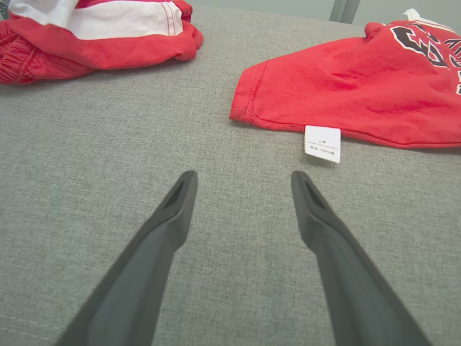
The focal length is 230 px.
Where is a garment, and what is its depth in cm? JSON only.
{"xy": [386, 96], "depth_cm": 20.2}
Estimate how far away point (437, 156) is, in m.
0.179
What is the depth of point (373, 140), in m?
0.181
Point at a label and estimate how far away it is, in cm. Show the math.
Pixel: (322, 143)
Edges: (304, 142), (340, 145)
Span in the image = sqrt((340 - 304)^2 + (145 - 142)^2) = 36 px
Actual span ≈ 2.7 cm
Distance from the camera = focal length * actual span / span in the image = 230 * 2.7 / 36 = 17.2 cm
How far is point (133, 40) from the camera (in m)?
0.220
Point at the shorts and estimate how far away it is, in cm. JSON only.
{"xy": [74, 38], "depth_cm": 19.2}
